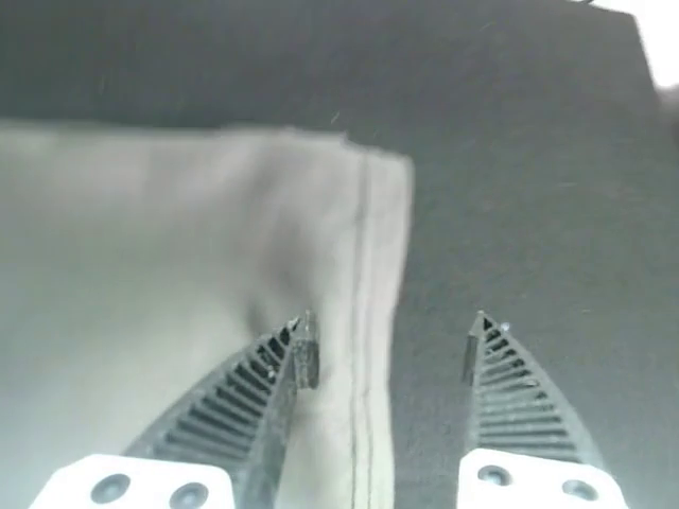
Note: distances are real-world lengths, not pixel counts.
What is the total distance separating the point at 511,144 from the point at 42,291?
0.826 ft

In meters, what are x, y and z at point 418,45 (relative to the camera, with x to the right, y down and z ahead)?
(0.038, -0.122, 0.279)

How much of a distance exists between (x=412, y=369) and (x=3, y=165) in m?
0.193

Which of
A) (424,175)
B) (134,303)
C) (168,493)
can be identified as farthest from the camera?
(424,175)

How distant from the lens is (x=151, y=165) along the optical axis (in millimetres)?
206

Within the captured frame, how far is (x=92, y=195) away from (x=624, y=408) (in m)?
0.297

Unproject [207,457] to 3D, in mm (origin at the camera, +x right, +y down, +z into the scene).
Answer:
(-25, 35, 84)

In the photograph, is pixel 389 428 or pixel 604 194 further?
pixel 604 194

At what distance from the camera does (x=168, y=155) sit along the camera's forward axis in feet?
0.687

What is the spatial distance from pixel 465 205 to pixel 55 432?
21.5 cm

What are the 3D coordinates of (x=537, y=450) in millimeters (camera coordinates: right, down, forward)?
(33, 35, 86)

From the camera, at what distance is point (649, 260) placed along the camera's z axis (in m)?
0.312

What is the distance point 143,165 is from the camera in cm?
20.4

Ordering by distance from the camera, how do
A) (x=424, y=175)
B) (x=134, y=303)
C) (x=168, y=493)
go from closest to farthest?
(x=168, y=493) < (x=134, y=303) < (x=424, y=175)

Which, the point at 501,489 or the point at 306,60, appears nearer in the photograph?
the point at 501,489

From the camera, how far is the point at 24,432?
0.555 ft

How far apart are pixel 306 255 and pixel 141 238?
0.228ft

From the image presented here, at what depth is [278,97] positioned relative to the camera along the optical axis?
23.9 centimetres

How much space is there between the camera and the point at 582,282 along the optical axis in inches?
11.30

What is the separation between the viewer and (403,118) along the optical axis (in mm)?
264

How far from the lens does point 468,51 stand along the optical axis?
29.3 cm

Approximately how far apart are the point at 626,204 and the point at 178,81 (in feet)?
0.920
